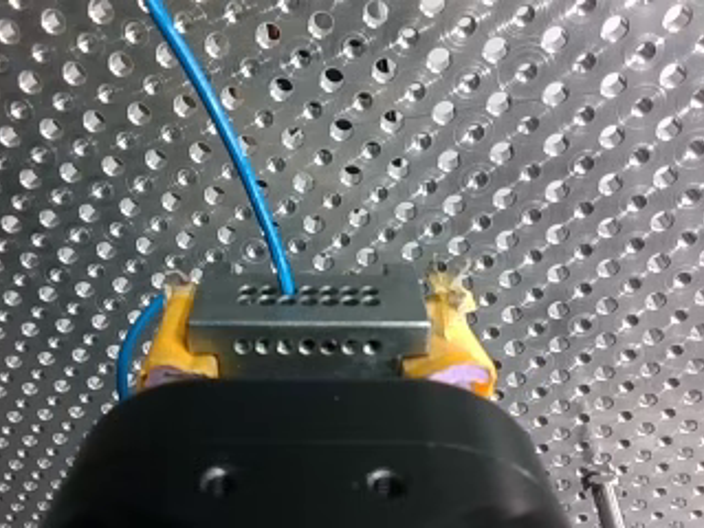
[request] How far away from the viewer does the bench at 614,166 sit? Give it in cm.
[reply] Roughly 26.6 centimetres from the viewpoint.
[request] How far does the connector at 311,298 lie from the point of view of this shot? Give it in cm.
[reply] About 13.0 centimetres from the camera.
[request] how far away is the connector at 311,298 from the bench at 614,166
Give it in cm.
[reply] My estimate is 18.0 centimetres.
